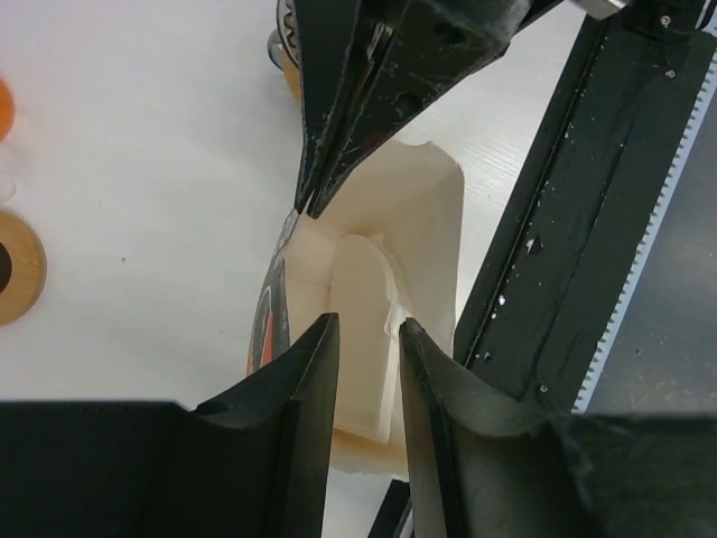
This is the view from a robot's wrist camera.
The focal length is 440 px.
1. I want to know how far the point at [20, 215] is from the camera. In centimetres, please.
43.6 cm.
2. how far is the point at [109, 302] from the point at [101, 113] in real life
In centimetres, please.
19.1 cm.
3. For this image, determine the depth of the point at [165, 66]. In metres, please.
0.441 m.
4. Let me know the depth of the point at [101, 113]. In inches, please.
17.3 in.
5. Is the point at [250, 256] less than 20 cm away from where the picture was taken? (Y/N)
N.
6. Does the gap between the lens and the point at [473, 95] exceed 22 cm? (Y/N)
Y.
